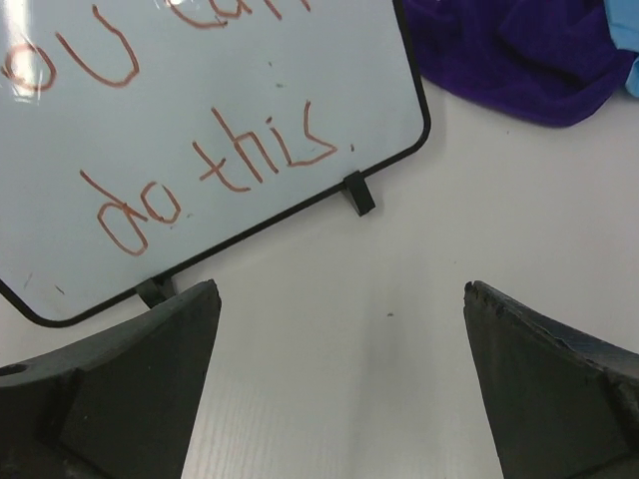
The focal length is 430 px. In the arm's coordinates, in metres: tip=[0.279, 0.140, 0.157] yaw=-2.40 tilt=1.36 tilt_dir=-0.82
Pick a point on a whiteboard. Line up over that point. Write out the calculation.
Whiteboard: pixel (145, 124)
Going straight down, the gripper lands at: (354, 368)
Gap right in the picture ≈ -0.116 m
Gap up in the picture ≈ 0.120 m
Picture right, in the arm's axes = (cos(yaw), sin(yaw)) = (cos(-2.40), sin(-2.40)) = (-0.737, -0.675)
Picture up, in the arm's axes = (-sin(yaw), cos(yaw)) = (0.675, -0.737)
Move = gap right * picture right + gap up * picture up = -0.116 * (-0.737, -0.675) + 0.120 * (0.675, -0.737) = (0.166, -0.010) m
Goal = tip + move = (0.279, 0.140) + (0.166, -0.010) = (0.445, 0.130) m
Length of the move = sqrt(0.166^2 + (-0.010)^2) = 0.166 m
Lined up before moving (within 0.02 m)? 0.166 >= 0.02, so no
